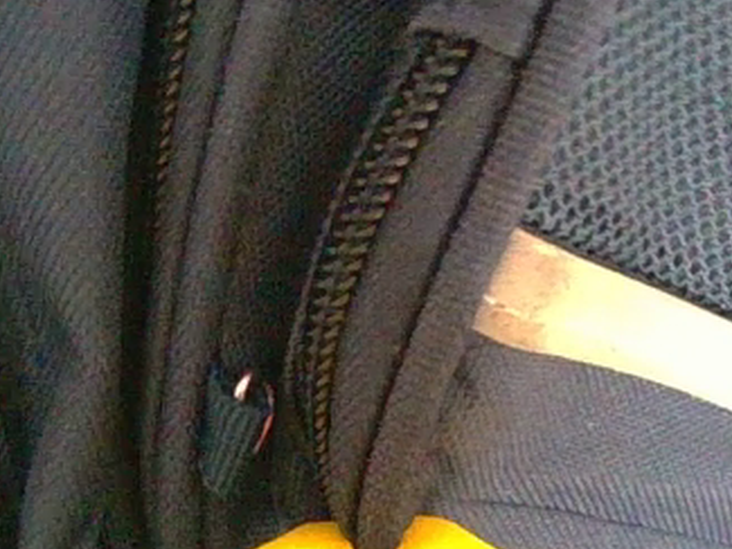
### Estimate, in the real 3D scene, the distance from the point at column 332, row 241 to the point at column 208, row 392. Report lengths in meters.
0.025 meters

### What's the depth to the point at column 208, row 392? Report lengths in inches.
3.9 inches

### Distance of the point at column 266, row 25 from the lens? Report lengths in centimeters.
8.4 centimeters

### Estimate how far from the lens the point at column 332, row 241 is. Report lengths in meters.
0.086 meters

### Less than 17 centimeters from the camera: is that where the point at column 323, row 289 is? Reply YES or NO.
YES

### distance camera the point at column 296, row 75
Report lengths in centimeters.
9.0 centimeters

